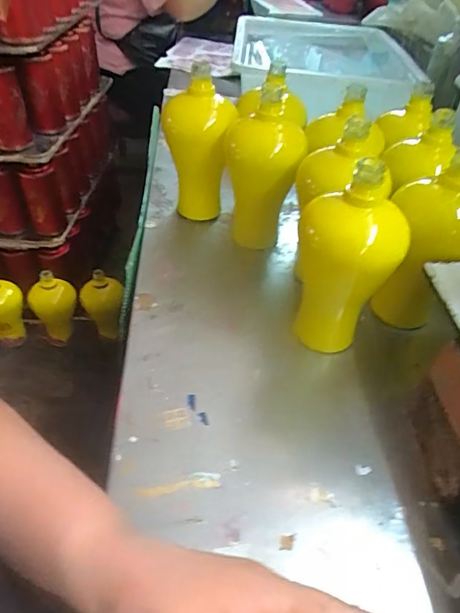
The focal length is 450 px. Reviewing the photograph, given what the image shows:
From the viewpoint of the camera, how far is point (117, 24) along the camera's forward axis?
1.30 meters

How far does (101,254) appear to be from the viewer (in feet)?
5.42

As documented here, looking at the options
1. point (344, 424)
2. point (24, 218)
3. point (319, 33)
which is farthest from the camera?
point (24, 218)

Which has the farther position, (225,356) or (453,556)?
(225,356)

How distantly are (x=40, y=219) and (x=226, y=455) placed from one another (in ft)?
3.10

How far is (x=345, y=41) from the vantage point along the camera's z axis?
3.390ft

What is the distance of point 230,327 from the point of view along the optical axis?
56.1 centimetres

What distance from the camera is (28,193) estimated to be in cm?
109.7

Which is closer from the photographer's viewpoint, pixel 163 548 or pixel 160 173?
pixel 163 548

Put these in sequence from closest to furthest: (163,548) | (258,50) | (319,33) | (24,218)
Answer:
(163,548) → (319,33) → (24,218) → (258,50)

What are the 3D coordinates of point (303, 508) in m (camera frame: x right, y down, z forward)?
(0.063, 0.171, 0.384)

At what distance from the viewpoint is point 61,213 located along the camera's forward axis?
4.057 ft

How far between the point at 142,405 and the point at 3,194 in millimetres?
876

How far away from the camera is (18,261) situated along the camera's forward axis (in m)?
1.25

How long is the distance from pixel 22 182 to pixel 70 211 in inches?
8.01

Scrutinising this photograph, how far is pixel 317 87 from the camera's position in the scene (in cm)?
82.4

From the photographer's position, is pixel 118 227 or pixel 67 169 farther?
pixel 118 227

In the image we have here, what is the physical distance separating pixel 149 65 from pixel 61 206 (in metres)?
0.55

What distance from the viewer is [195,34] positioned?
137.4 centimetres

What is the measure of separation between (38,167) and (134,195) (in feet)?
2.21

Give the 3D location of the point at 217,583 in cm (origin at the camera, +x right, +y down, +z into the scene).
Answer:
(-0.6, 13.5, 22.1)

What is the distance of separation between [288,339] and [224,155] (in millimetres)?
275

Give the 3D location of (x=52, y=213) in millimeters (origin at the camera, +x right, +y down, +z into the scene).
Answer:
(-464, -243, 1186)
